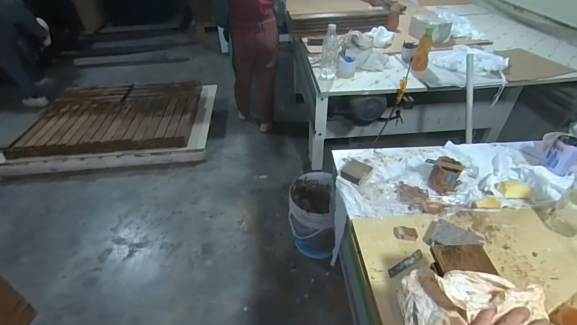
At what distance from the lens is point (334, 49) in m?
1.284

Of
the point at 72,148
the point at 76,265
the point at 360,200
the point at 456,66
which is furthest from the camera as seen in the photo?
the point at 72,148

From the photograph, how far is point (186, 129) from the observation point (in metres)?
2.198

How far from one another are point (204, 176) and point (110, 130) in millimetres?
752

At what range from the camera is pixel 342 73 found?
1.371 meters

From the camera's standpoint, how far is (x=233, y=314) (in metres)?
1.382

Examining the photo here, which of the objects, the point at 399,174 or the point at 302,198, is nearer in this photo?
the point at 399,174

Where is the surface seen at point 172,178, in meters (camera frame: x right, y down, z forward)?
(-0.794, 0.111, 2.117)

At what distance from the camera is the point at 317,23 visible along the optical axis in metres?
1.870

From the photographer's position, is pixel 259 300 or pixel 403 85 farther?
pixel 259 300

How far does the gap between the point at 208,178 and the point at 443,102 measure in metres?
1.531

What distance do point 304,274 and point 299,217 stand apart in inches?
11.22

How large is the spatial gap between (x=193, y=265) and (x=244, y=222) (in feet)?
1.177

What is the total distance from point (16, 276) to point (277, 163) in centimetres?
153.8

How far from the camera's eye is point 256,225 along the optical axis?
5.808 ft

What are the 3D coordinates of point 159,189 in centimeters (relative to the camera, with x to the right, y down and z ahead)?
(-85.7, 17.5, 204.1)

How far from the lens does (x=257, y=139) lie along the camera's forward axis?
2468mm

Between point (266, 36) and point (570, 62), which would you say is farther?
point (266, 36)

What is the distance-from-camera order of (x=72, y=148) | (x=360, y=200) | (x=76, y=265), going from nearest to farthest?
1. (x=360, y=200)
2. (x=76, y=265)
3. (x=72, y=148)

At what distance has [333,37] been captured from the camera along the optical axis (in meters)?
1.258

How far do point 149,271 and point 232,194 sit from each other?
2.084 feet

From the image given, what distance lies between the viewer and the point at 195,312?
1.415 metres

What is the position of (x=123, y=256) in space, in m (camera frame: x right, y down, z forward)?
(-0.884, 0.504, 1.655)
